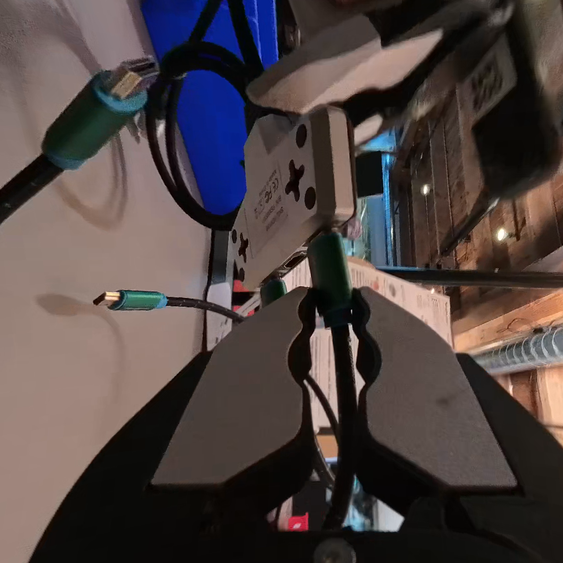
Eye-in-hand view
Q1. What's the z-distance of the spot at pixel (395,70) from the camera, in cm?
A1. 16.8 cm

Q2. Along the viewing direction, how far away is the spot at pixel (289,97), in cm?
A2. 15.2 cm

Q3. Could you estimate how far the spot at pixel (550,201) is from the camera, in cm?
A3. 345.7 cm

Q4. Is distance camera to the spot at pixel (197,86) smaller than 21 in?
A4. Yes

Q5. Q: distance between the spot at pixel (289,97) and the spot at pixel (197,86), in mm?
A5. 293 mm

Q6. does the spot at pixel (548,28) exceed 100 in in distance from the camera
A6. Yes

